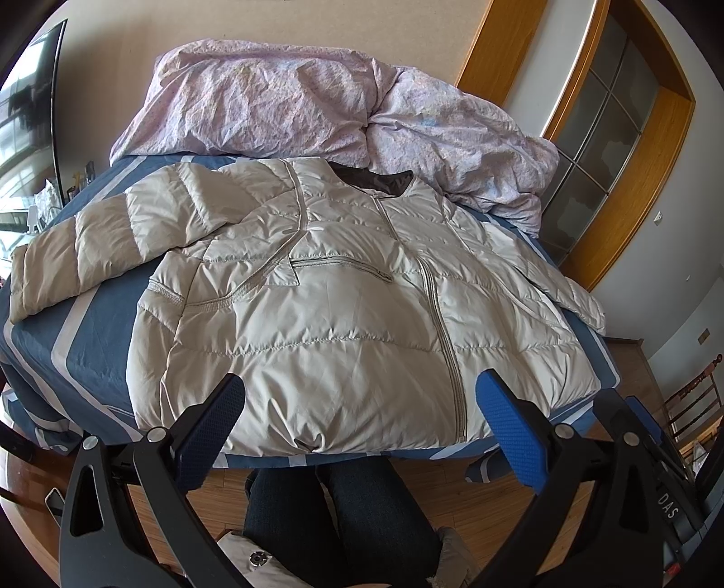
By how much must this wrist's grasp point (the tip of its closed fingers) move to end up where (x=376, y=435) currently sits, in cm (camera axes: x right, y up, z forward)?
(1.1, -6.7, 5.1)

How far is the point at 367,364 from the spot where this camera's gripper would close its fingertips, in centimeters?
8.1

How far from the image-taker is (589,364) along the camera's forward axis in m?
0.30

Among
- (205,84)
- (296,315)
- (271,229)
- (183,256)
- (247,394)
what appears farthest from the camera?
(205,84)

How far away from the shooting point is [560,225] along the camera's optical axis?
1.31m

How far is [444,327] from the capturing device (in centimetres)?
29.4

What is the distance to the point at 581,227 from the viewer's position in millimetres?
1315

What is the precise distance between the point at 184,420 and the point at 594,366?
2.067 ft

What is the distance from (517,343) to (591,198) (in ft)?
5.10

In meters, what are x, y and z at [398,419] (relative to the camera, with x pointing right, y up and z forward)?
(0.027, -0.094, 0.192)

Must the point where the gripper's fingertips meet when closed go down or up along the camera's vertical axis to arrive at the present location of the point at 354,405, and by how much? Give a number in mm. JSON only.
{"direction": "down", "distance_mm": 43}

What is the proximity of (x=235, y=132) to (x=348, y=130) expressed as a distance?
242 mm

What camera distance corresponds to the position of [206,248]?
279mm

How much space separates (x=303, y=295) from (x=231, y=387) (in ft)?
0.51

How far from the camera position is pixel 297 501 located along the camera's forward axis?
341 mm

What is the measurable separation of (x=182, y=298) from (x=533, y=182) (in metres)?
0.87

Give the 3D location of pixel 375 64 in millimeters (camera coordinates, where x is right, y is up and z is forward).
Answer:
(32, 538, 492)

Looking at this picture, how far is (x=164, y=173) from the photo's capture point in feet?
1.03

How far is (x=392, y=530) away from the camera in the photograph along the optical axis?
28.7 cm

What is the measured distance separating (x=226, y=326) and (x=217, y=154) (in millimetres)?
476

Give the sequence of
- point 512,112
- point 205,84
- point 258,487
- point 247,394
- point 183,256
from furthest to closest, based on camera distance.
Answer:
point 512,112
point 205,84
point 258,487
point 183,256
point 247,394

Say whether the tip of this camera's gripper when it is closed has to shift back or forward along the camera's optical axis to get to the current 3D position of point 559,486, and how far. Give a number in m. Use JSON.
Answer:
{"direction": "back", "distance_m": 0.088}

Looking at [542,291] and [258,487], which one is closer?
[258,487]

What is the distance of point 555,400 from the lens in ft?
0.87

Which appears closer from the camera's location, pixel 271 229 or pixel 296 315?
pixel 296 315

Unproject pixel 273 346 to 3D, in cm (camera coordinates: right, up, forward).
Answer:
(-7.2, -4.3, 21.7)

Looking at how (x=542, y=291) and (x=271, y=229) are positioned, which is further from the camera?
(x=542, y=291)
